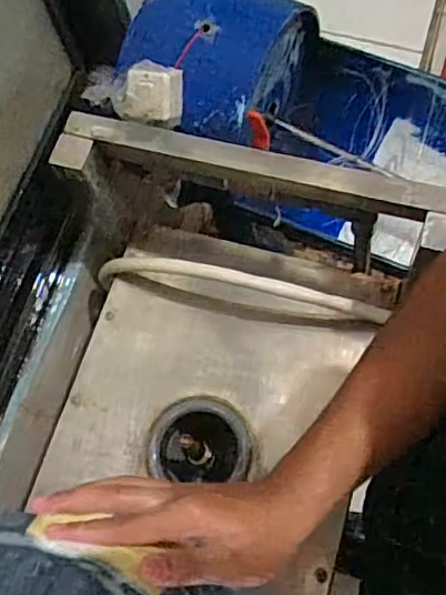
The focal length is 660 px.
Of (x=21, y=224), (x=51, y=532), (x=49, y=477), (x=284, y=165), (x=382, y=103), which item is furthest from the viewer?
(x=382, y=103)

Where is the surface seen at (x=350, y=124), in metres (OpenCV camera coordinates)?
(0.192, -0.261, 0.980)

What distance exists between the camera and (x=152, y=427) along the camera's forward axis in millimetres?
791

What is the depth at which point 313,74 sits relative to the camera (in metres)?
0.93

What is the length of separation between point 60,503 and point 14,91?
0.58 m

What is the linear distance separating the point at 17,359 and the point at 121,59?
1.350ft

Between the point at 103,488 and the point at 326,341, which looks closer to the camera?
the point at 103,488

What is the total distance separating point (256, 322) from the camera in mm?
849

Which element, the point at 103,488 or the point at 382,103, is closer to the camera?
the point at 103,488

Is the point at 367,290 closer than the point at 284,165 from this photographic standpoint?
No

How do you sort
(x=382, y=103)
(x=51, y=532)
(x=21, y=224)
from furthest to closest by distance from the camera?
(x=382, y=103)
(x=21, y=224)
(x=51, y=532)

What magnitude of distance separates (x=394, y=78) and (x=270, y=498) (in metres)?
0.71

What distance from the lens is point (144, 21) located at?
817mm

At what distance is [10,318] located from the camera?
86.4cm

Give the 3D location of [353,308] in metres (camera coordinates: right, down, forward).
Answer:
(0.156, 0.012, 0.779)

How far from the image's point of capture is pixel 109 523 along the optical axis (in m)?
0.43

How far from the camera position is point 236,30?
83.4cm

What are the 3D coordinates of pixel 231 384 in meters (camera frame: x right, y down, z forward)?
(0.011, 0.107, 0.811)

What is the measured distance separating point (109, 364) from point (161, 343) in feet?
0.23

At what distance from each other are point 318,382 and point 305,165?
0.895 feet

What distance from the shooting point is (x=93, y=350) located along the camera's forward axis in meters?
0.83

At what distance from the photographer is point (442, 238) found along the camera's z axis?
0.64m

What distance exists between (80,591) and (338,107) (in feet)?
2.51
